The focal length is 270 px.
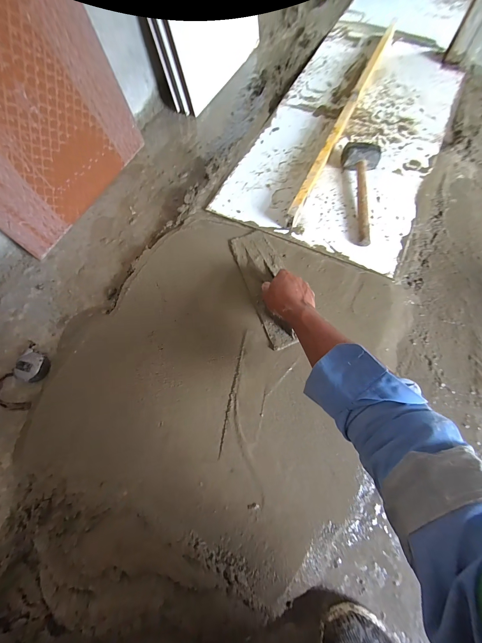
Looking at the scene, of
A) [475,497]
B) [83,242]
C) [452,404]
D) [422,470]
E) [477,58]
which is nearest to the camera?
[475,497]

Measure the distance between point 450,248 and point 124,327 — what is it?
79.9cm

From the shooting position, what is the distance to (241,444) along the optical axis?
48.7 centimetres

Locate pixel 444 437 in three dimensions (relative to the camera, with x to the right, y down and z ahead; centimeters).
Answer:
(18.5, 10.6, 24.5)

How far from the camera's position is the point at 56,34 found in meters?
0.56

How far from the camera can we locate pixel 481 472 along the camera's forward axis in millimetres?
209

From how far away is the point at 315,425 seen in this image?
50.1 centimetres

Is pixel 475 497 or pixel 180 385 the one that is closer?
pixel 475 497

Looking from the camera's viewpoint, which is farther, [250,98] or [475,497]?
[250,98]

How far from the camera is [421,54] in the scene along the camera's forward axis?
35.91 inches

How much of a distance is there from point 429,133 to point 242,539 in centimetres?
109.8

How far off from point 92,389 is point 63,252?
40.0 centimetres

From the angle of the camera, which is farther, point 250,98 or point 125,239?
point 250,98

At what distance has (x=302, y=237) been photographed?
65.9 centimetres

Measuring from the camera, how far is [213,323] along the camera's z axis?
0.58 metres

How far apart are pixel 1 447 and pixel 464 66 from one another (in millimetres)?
1634

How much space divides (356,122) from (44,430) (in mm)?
1117

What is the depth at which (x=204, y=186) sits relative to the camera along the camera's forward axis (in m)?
0.73

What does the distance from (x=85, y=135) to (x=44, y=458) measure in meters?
0.75

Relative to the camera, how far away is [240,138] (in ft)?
2.62

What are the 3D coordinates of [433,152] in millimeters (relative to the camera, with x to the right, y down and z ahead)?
(534, -468, 745)

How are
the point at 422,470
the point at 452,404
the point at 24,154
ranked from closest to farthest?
the point at 422,470
the point at 452,404
the point at 24,154

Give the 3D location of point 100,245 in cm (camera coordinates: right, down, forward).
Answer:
(-37.4, -20.3, 71.6)
